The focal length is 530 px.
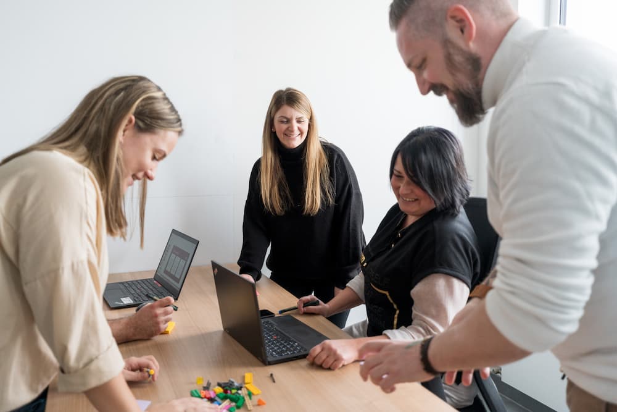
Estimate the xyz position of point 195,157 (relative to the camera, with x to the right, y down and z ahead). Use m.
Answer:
(-0.58, -0.25, 2.73)

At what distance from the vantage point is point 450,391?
1674 mm

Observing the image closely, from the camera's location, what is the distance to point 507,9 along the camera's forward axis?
93 centimetres

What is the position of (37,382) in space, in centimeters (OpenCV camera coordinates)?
(-54, 35, 105)

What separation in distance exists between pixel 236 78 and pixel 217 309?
130 cm

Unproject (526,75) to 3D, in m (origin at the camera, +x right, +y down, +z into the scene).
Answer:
(0.34, -0.20, 0.83)

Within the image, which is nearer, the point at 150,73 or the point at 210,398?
the point at 210,398

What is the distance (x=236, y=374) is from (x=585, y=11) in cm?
262

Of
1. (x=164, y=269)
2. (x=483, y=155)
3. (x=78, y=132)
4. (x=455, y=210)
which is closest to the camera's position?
(x=78, y=132)

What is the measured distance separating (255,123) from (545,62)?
211 centimetres

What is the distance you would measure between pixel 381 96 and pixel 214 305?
1.67 metres

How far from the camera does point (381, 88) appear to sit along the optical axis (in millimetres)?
3100

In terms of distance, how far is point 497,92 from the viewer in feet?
3.04

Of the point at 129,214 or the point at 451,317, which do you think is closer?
the point at 451,317

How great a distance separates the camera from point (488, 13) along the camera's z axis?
3.00 ft

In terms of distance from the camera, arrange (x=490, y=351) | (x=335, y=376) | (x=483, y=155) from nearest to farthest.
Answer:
(x=490, y=351), (x=335, y=376), (x=483, y=155)

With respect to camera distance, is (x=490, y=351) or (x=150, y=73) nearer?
(x=490, y=351)

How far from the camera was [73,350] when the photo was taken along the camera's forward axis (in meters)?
0.94

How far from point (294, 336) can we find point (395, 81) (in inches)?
76.2

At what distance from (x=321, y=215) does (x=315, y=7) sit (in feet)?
3.86

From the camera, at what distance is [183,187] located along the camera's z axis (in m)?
2.72

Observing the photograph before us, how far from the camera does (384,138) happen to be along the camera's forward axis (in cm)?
314

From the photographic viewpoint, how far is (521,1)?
2982 mm
